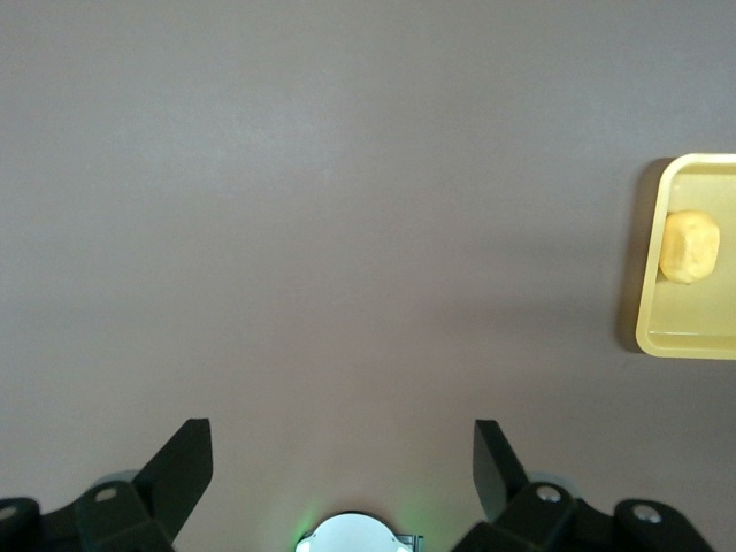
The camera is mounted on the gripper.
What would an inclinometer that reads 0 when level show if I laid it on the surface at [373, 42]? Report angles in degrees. 0
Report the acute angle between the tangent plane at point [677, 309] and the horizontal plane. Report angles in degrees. 2
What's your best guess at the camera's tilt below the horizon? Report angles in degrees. 78
